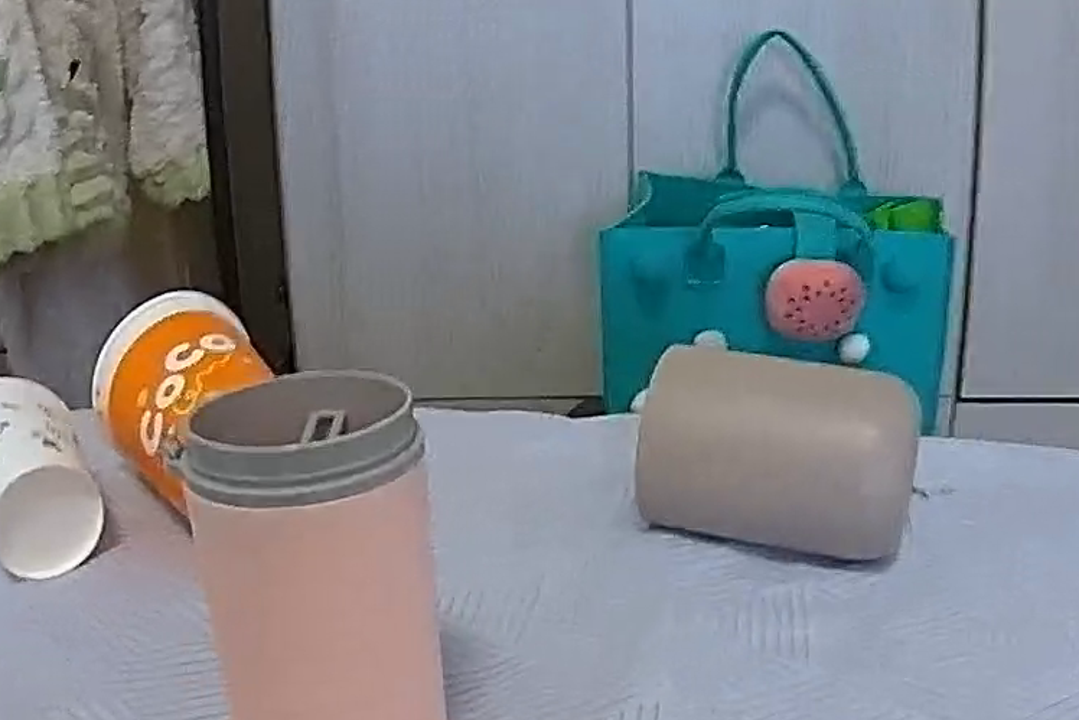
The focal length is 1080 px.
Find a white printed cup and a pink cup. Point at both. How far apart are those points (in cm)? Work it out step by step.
White printed cup: at (6, 448), depth ≈ 39.2 cm
Pink cup: at (303, 473), depth ≈ 23.8 cm
Gap in the image plane ≈ 17.8 cm
Depth gap = 39.2 - 23.8 = 15.4 cm
Total distance = √(gap in the image plane² + depth gap²) = √(17.8² + 15.4²) = 23.5 cm
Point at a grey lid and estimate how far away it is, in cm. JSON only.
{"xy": [231, 455], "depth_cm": 23.8}
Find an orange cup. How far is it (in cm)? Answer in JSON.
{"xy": [182, 351], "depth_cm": 43.3}
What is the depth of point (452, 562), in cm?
42.3
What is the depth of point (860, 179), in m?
0.97
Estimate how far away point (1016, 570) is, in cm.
42.0
